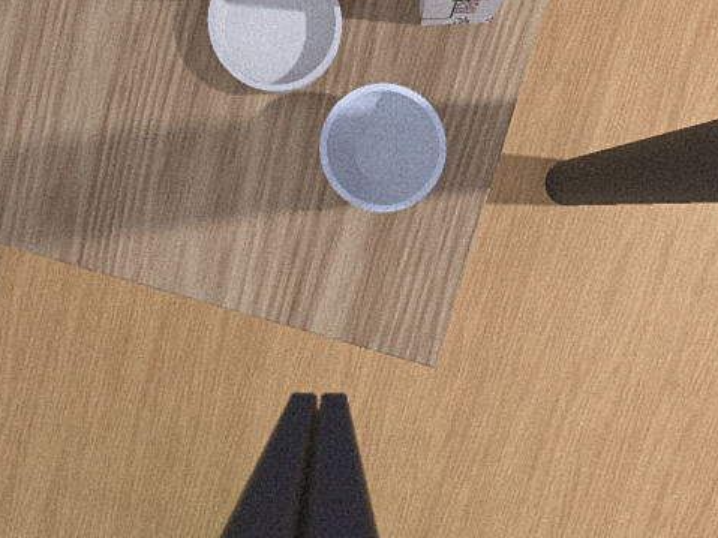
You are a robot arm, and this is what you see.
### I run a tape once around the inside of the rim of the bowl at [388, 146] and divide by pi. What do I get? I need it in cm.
About 7.7 cm.

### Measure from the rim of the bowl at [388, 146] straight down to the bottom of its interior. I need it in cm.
About 3.7 cm.

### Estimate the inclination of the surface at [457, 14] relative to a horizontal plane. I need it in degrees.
About 90 degrees.

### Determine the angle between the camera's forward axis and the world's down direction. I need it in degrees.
About 6 degrees.

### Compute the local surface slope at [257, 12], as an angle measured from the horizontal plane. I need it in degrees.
About 0 degrees.

